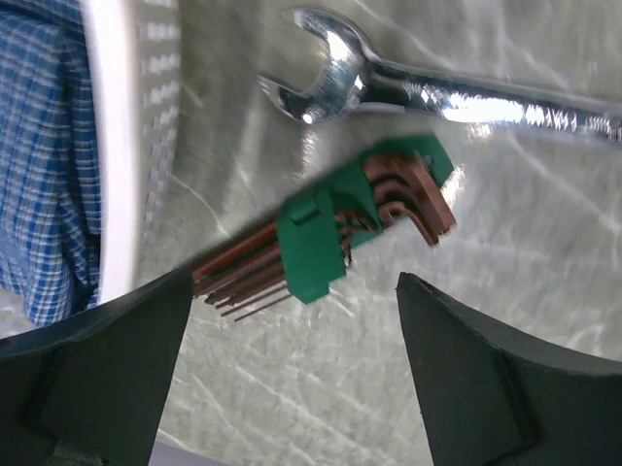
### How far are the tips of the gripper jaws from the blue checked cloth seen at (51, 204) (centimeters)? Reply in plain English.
Something like 10 cm.

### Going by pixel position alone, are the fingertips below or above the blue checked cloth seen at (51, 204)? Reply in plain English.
In the image, the fingertips are below the blue checked cloth seen at (51, 204).

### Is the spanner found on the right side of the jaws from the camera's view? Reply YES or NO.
YES.

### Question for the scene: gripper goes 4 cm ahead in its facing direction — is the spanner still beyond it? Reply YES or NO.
YES.

